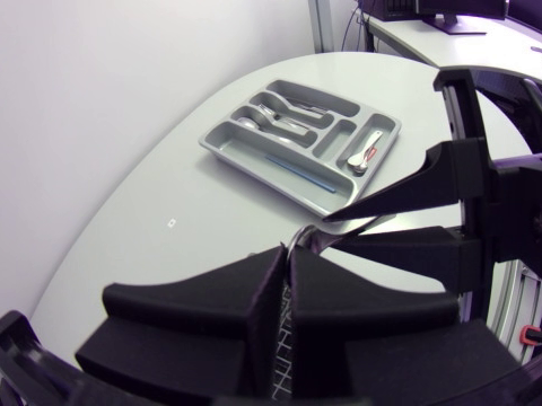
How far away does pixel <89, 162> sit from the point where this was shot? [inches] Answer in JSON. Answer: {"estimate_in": 21.3}
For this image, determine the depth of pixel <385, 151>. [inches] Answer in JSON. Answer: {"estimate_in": 17.6}
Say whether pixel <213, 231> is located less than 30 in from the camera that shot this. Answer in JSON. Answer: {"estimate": true}
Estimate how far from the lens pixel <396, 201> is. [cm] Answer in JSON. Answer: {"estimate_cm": 11.5}
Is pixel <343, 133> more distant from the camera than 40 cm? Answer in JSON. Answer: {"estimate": true}
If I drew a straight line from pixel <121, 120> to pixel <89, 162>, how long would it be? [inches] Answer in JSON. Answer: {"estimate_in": 5.6}
